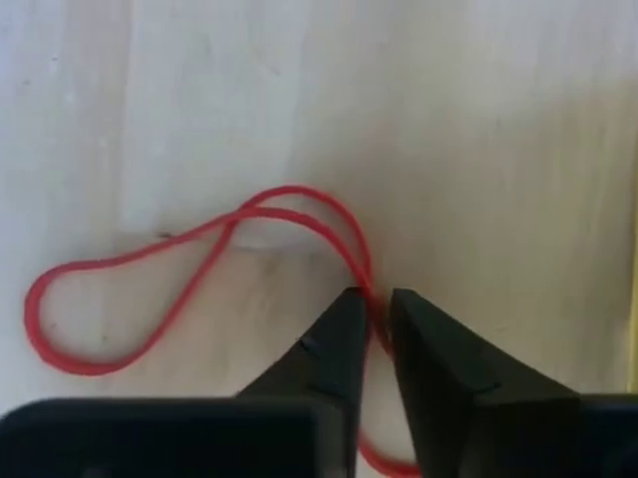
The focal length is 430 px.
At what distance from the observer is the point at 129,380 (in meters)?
0.101

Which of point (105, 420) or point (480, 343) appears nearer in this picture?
point (105, 420)

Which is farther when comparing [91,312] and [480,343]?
[91,312]

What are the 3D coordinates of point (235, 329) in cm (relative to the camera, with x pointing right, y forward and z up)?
(-1.8, 9.9, -2.0)

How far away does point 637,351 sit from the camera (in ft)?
0.308

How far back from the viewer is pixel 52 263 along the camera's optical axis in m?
0.099

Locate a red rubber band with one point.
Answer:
(160,299)

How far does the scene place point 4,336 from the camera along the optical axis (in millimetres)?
101

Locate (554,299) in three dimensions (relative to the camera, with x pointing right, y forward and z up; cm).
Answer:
(5.3, 9.3, -1.3)

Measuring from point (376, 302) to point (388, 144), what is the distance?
0.035m

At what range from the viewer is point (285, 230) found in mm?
95

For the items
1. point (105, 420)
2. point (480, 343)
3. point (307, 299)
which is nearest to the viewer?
point (105, 420)

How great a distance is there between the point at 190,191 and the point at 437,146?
2.12 inches

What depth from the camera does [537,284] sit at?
0.305 ft

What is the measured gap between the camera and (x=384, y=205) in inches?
3.66

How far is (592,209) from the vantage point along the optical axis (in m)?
0.090

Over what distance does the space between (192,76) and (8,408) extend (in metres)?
0.087

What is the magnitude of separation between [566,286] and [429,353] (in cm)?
4.2
